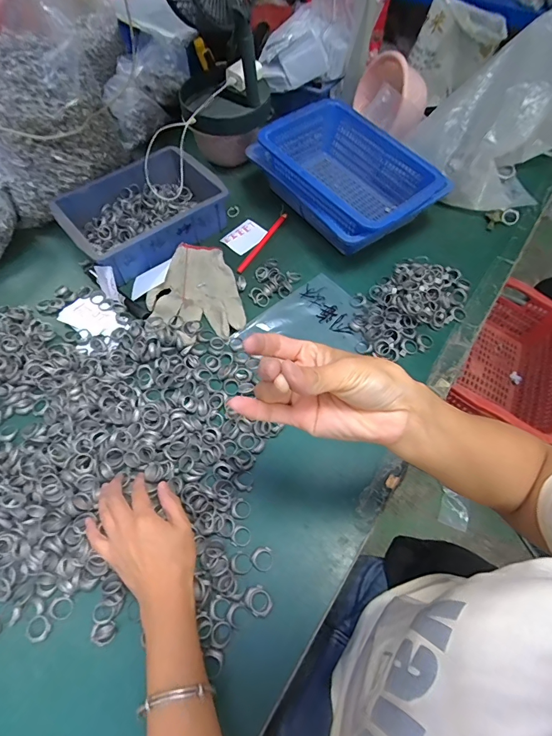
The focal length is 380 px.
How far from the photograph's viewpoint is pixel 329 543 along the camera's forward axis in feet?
1.395

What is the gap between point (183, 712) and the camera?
0.991 feet

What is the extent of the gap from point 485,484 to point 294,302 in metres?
0.365

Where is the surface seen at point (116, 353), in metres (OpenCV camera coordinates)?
(-0.224, -0.020, 0.537)

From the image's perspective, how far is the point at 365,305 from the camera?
584mm

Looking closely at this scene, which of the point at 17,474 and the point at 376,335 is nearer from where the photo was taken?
the point at 17,474

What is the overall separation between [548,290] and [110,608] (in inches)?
67.59

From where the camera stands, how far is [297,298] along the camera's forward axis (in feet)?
1.963

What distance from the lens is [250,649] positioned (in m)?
0.374

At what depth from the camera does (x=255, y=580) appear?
403mm

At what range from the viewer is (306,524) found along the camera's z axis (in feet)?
1.426

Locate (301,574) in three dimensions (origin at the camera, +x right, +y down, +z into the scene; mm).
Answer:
(28, 220, 410)

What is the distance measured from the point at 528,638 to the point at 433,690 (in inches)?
2.45

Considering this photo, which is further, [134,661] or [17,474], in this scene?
[17,474]

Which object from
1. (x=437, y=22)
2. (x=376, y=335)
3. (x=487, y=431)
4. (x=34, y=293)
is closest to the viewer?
(x=487, y=431)

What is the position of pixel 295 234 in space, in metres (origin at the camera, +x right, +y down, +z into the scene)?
(0.036, -0.243, 0.700)

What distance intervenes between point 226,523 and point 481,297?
0.504 metres

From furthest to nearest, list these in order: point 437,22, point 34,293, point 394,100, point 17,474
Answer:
point 437,22, point 394,100, point 34,293, point 17,474

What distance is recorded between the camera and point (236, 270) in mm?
628

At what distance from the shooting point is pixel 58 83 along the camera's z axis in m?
0.587

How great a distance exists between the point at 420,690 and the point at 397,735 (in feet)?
0.087

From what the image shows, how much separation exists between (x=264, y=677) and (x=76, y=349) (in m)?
0.463

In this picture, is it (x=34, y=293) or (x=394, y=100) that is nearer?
(x=34, y=293)
